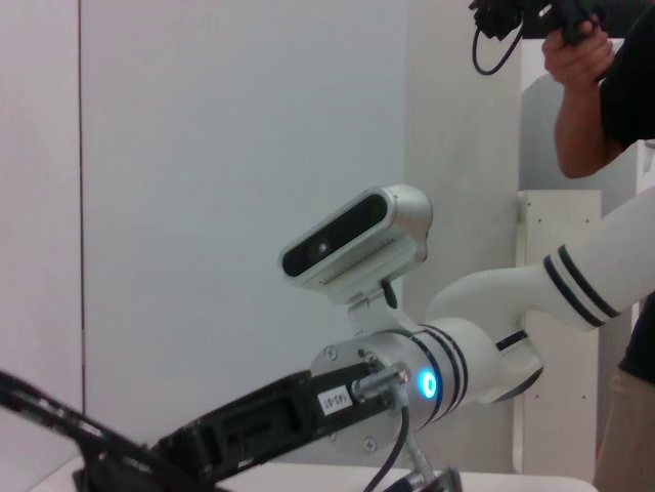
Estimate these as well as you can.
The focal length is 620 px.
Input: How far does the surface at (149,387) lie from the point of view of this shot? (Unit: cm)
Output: around 76.6 centimetres
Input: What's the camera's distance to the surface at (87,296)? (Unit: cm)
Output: around 76.3 centimetres
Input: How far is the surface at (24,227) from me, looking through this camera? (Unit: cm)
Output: around 64.0 centimetres
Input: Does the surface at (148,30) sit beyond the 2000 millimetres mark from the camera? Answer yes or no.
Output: no
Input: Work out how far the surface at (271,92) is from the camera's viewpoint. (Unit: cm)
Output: around 75.9 centimetres
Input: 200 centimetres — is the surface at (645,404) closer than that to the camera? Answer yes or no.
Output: yes
